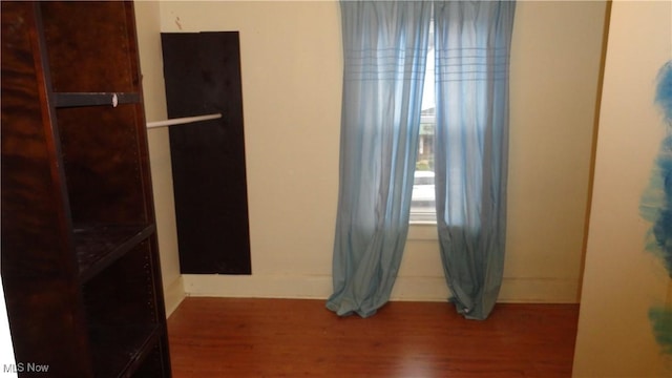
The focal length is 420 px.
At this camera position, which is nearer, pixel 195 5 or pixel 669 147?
pixel 669 147

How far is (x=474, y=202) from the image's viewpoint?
2498 mm

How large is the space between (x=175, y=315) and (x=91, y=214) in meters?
1.60

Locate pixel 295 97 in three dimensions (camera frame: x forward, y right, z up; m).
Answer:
(2.59, -0.25, 0.57)

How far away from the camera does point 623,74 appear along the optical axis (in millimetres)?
1406

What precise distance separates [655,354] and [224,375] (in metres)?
1.76

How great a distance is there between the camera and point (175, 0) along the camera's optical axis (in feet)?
8.24

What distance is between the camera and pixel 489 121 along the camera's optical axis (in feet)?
7.80

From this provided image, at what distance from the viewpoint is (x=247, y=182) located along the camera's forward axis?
2.71 meters

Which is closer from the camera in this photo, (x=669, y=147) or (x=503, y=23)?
(x=669, y=147)

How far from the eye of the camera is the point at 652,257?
1.33m

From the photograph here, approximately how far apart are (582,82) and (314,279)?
6.72ft

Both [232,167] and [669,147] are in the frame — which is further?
[232,167]

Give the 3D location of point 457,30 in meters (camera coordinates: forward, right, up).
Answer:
(2.32, 0.67, 0.87)

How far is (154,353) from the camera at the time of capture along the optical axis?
1305 millimetres

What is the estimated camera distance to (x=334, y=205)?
2711 millimetres

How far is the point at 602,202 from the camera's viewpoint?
4.95 ft

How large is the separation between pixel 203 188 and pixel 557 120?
2223 millimetres

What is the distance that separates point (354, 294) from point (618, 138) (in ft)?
5.58

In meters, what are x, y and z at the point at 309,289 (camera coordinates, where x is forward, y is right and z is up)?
(2.84, -0.18, -0.68)

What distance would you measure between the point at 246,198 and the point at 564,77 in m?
2.07
